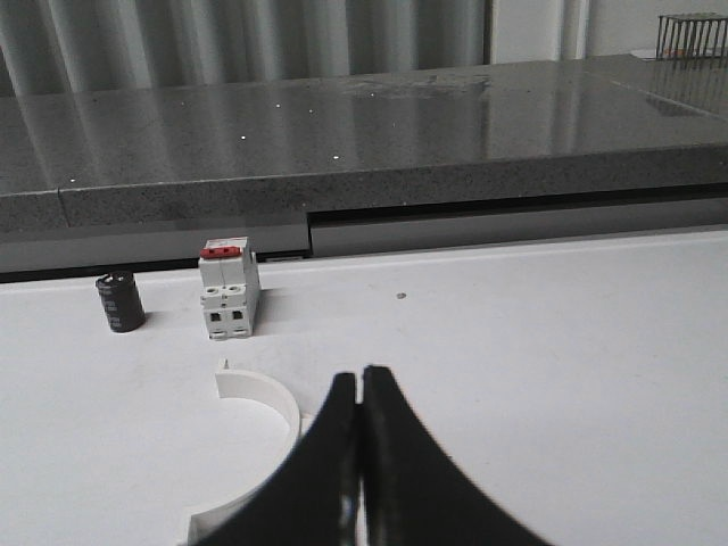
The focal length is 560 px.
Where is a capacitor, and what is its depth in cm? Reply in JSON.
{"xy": [117, 287], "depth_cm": 47.2}
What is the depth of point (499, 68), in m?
1.023
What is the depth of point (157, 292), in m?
0.552
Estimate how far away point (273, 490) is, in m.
0.073
